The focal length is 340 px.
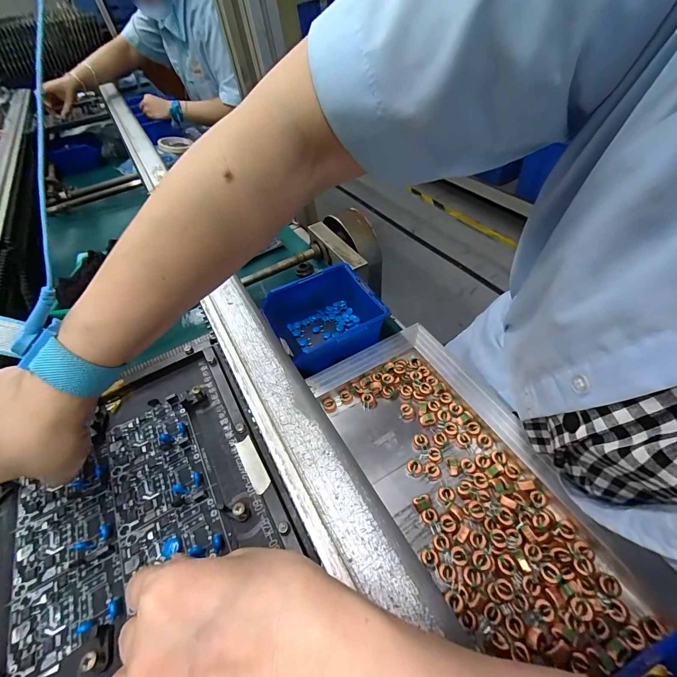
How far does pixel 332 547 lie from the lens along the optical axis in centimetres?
20.6

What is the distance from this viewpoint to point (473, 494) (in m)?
0.308

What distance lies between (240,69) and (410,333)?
51.6 centimetres

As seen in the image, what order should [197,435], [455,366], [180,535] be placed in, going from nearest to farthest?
[180,535] → [197,435] → [455,366]

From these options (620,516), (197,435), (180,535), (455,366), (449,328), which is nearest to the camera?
(620,516)

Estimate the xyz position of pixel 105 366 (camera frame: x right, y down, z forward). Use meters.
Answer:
(-0.127, 0.016, 0.184)

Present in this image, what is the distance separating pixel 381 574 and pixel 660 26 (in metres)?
0.279

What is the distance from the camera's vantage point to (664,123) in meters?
0.132

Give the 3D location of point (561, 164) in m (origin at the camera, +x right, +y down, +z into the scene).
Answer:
(0.130, -0.102, 0.197)

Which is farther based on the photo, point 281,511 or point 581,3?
point 281,511

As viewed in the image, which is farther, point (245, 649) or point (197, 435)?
point (197, 435)

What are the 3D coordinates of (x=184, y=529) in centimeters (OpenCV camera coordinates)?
(-10.4, 12.8, 22.7)

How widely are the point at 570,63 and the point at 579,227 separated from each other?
0.247 feet

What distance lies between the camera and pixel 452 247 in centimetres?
165.1

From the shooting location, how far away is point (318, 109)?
16.8 cm

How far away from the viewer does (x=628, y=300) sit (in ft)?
0.511

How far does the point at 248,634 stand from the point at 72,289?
0.525 metres

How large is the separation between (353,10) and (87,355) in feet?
0.679

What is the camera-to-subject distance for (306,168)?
0.613 ft

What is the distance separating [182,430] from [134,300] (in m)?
0.137

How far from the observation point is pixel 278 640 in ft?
0.427

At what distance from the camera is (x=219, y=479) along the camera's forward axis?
0.246m

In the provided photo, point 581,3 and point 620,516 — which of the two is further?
point 620,516
